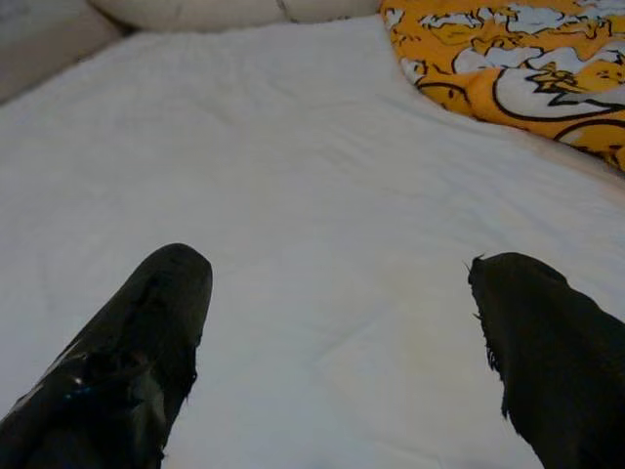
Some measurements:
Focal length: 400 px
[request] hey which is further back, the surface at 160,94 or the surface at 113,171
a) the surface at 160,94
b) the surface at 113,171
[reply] a)
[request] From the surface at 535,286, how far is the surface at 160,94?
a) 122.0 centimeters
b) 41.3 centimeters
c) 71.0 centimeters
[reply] c)
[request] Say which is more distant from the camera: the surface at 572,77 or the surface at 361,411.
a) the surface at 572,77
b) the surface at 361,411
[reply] a)
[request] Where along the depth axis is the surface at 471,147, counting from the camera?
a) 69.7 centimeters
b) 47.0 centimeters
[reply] b)
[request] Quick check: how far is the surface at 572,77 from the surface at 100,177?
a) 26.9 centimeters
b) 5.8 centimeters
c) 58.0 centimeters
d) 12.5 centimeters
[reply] c)
